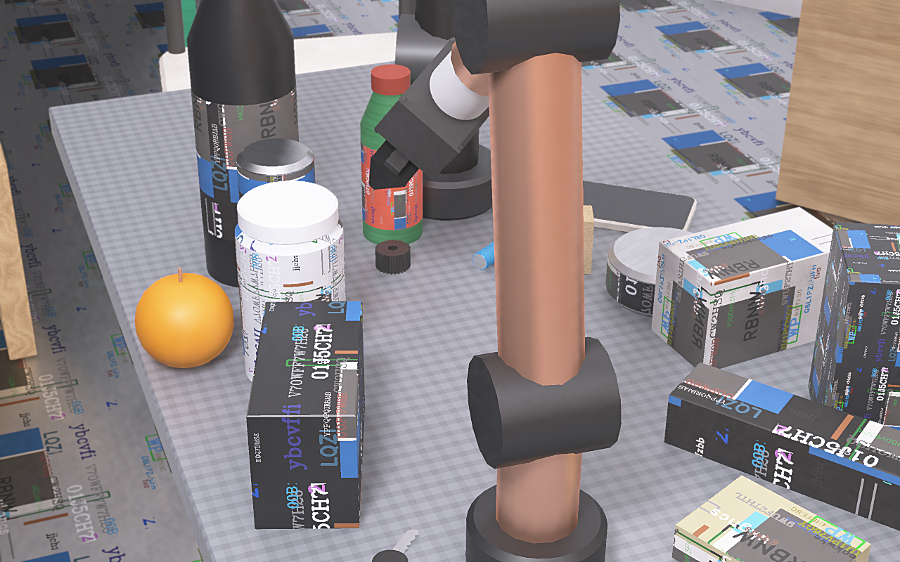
Along the viewing direction, how far away is the gear at (392, 256) (millimetres)? -> Depth: 1123mm.
Compute the depth of the box at (307, 416) in camera coordinates. Use millimetres. -> It's about 828mm away.
Along the viewing direction, how far away is point (356, 421) (millimetres)? -> Roughly 842mm.
Tell me the distance from the viewpoint to point (301, 118). Use millimetres. -> The depth is 1381mm.
For my depth test, please say which of point (459, 482) and point (608, 218) is the farther object. -> Point (608, 218) is the farther one.
What's the camera's distance to point (293, 147) (millimetres)? -> The depth is 1013mm.
